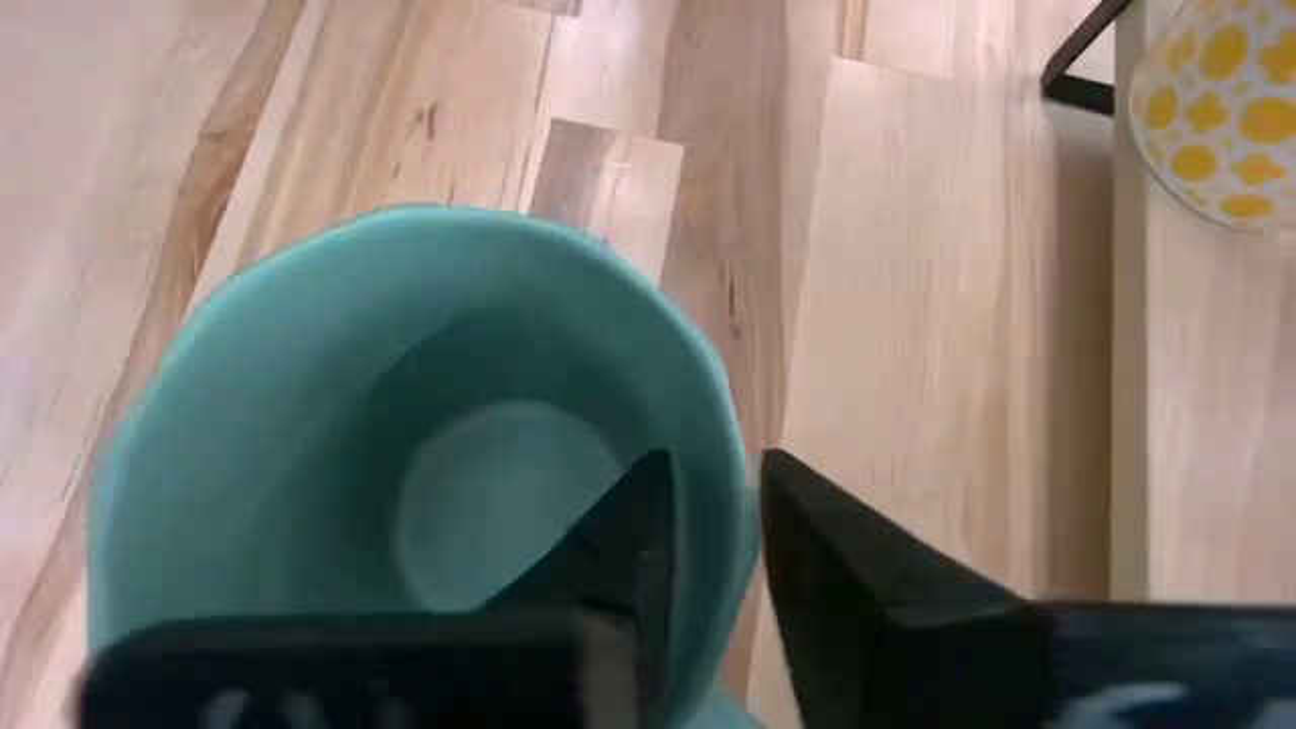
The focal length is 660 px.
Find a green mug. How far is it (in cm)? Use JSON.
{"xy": [420, 381], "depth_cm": 14.3}
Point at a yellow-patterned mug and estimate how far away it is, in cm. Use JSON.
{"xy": [1211, 90], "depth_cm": 15.6}
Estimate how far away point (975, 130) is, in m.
0.226
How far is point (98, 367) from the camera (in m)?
0.180
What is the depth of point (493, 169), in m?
0.206
